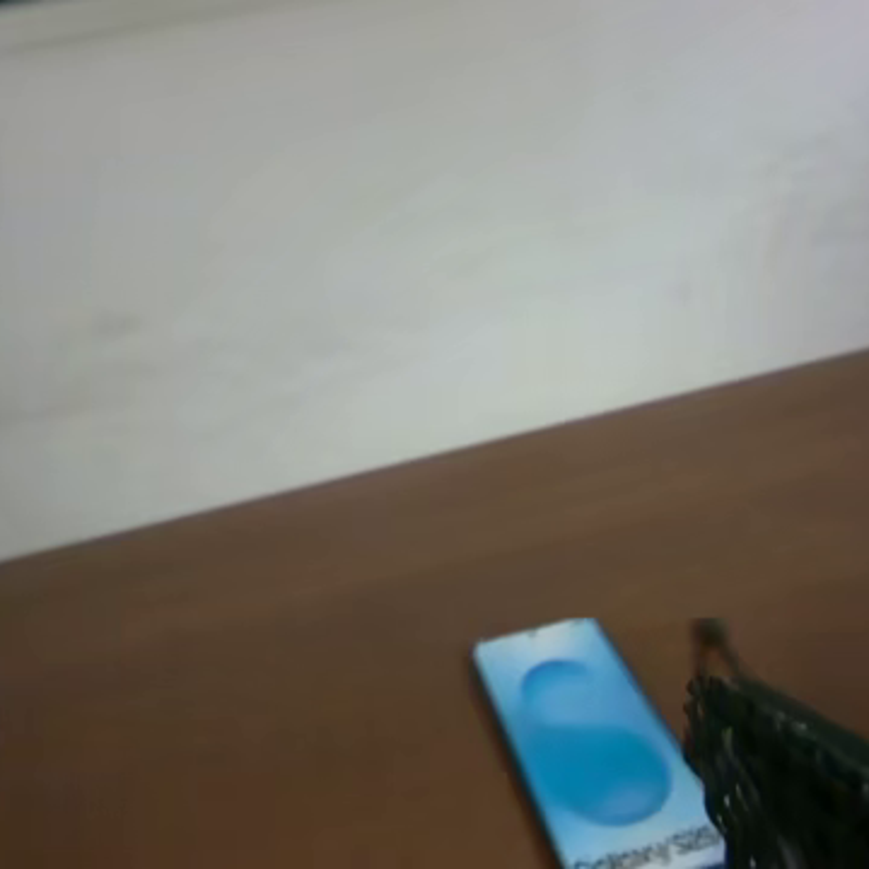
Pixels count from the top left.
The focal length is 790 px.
Camera view: the phone seen at (x=611, y=783) left or right of the gripper? Answer in a sentence.
Aligning the TCP with the phone seen at (x=611, y=783) requires a shift to the right.
Depth of the phone seen at (x=611, y=783) from the viewer? No need to be exact. Tell me briefly.
The phone seen at (x=611, y=783) sits 0.36 m from the camera.
How far should the fingers shift up or down, in the wrist frame, to be in line with the phone seen at (x=611, y=783)? No need to be exact. Answer in a sentence.
Viewed through the wrist-mounted camera, the phone seen at (x=611, y=783) is displaced vertically from the gripper's boresight by 0.23 m down.
